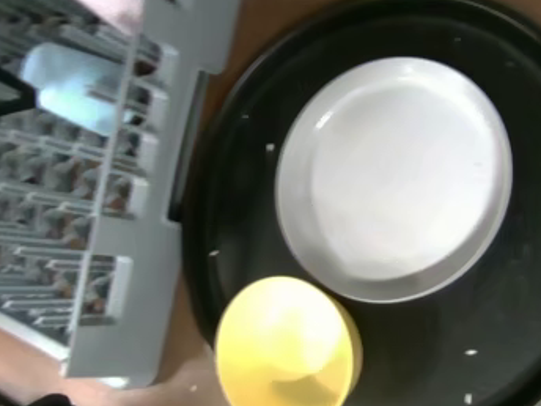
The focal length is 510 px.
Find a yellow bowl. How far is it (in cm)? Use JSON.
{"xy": [288, 340], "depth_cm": 43.7}
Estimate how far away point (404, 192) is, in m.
0.400
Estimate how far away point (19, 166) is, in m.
0.632
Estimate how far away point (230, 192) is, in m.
0.483
